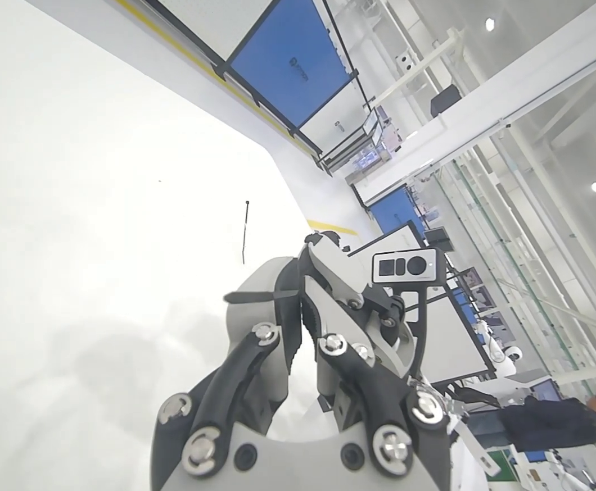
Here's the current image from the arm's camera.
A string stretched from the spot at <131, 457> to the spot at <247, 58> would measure 2.56 m.
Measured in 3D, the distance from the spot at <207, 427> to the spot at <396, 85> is 5.09 m.
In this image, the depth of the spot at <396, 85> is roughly 4.22 m.
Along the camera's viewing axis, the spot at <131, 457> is 0.17 m out.
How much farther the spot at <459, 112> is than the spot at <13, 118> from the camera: 2.81 m.
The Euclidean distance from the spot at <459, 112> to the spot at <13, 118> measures 3.76 m.
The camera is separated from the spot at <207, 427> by 0.06 m.
